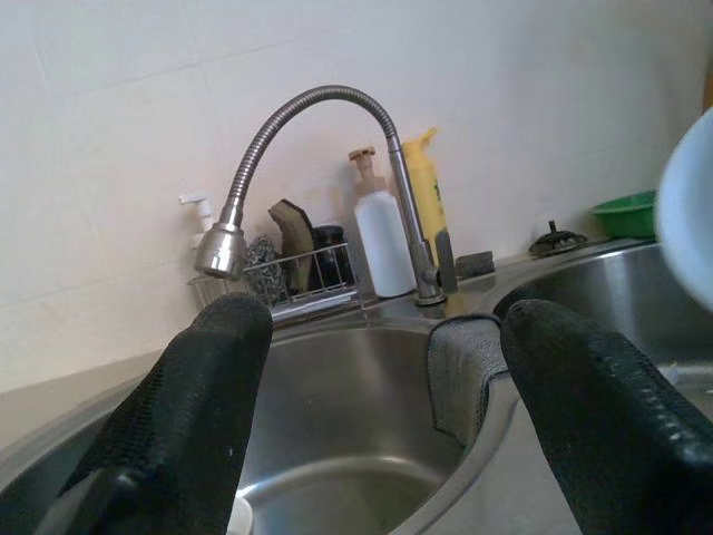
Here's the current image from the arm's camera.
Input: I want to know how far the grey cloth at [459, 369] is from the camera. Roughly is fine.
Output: ~0.36 m
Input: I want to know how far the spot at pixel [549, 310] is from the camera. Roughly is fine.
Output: ~0.09 m
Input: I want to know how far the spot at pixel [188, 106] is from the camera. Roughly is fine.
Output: ~0.59 m
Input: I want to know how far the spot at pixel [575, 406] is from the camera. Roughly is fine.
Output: ~0.07 m
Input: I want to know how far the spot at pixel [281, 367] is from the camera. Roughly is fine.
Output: ~0.54 m
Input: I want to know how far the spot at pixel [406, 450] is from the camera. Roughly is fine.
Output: ~0.50 m
